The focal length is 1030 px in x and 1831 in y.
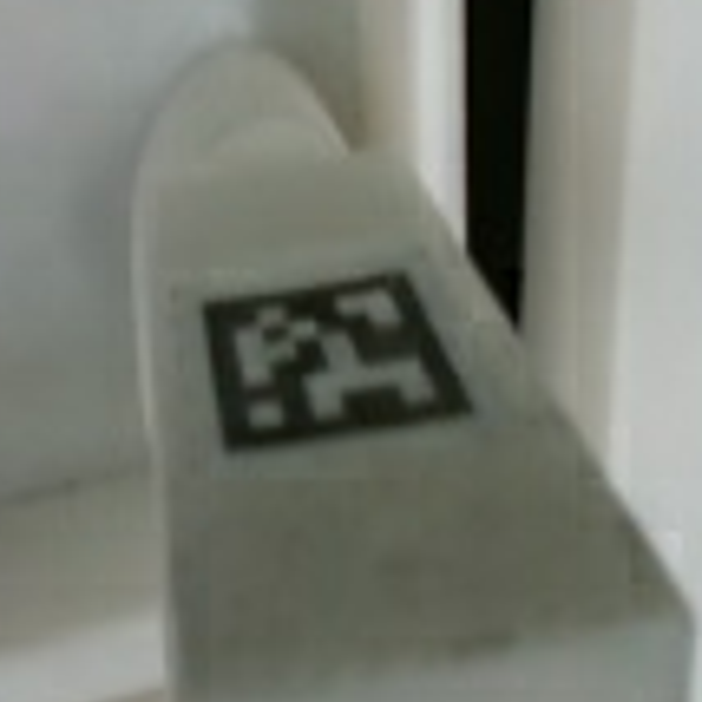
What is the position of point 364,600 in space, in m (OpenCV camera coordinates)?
(0.001, 0.008, 0.062)

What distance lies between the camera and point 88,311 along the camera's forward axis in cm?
15.2

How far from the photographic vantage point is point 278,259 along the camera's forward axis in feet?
0.336

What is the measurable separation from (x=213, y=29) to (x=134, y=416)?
0.036 meters

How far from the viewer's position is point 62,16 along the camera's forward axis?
0.467ft

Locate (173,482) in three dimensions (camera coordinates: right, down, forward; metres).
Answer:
(-0.013, 0.006, 0.077)

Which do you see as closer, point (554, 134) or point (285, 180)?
point (285, 180)

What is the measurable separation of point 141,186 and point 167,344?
59 millimetres

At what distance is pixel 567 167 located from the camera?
0.148m

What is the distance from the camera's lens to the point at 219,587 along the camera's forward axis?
0.210 ft

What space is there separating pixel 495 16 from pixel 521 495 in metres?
0.099

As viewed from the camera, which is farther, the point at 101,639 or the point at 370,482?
the point at 101,639

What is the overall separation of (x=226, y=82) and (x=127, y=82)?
1.5cm

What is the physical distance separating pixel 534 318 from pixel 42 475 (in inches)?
3.07

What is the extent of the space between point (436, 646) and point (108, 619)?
9.0cm

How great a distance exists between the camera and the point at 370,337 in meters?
0.093

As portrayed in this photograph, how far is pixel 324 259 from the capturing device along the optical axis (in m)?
0.102

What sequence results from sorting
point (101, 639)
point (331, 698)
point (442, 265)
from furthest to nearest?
1. point (101, 639)
2. point (442, 265)
3. point (331, 698)

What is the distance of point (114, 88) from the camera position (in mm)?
146

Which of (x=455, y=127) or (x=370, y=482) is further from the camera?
(x=455, y=127)

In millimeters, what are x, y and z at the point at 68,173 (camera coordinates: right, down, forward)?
(-41, -15, 147)

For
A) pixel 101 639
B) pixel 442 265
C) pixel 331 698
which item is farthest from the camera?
pixel 101 639

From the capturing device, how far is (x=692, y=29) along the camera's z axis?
0.137 metres
